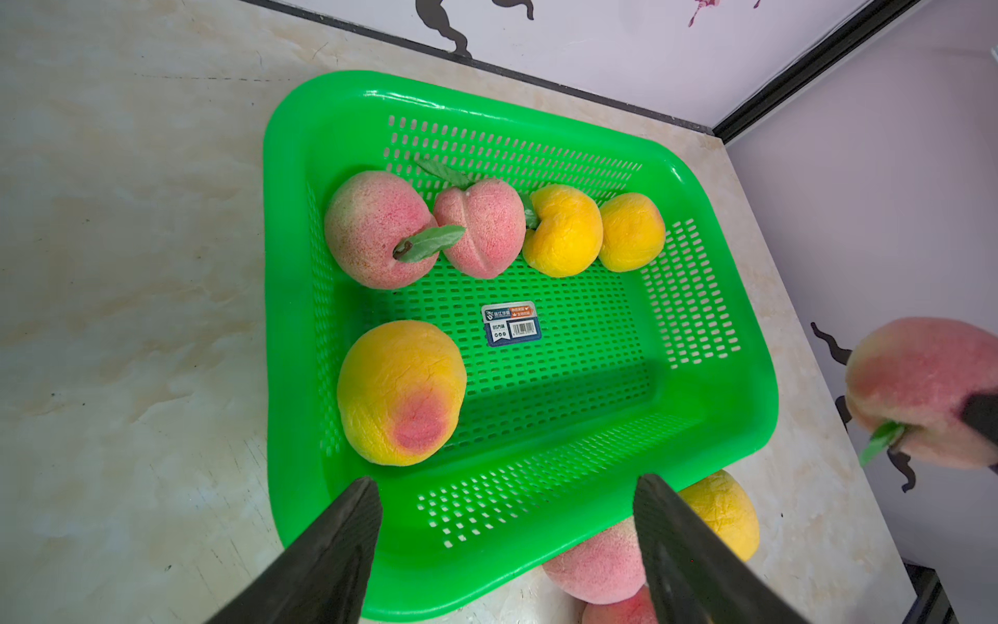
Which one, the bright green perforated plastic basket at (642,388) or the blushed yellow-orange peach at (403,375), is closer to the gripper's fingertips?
The blushed yellow-orange peach
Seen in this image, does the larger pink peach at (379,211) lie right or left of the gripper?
Left
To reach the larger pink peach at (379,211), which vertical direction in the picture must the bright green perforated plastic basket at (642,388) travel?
Up
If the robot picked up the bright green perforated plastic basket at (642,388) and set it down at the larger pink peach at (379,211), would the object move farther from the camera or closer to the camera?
Closer
